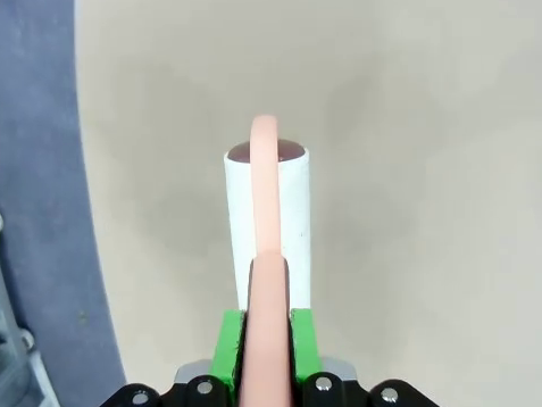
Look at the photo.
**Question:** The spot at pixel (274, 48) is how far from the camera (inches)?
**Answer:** 10.7 inches

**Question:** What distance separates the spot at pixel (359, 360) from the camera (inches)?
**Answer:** 13.4 inches

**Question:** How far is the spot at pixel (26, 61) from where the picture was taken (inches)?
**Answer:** 42.6 inches

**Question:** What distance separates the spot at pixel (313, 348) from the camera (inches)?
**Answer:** 4.9 inches

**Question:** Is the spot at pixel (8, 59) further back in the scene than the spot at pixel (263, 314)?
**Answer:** yes

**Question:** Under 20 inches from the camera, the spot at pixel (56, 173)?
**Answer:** no

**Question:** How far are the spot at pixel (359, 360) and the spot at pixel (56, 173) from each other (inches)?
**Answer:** 45.5 inches

